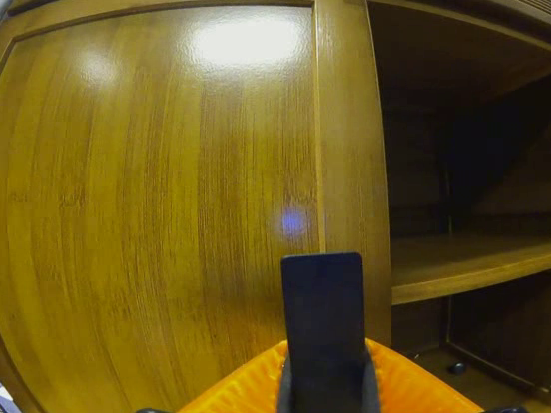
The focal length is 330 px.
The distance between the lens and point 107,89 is 13 cm.
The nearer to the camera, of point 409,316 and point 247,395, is point 247,395.
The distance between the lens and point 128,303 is 13 cm.
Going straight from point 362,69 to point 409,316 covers 50 cm.
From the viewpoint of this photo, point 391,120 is 46 cm away.
